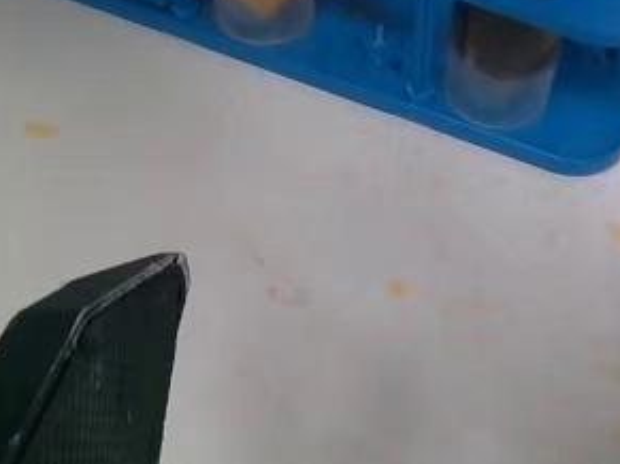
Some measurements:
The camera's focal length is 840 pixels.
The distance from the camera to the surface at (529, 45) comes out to 0.203 m.
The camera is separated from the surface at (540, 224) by 0.206 m.
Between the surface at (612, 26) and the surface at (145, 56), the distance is 0.130 m.
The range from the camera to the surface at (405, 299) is 0.193 m.
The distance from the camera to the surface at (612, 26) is 0.185 m.
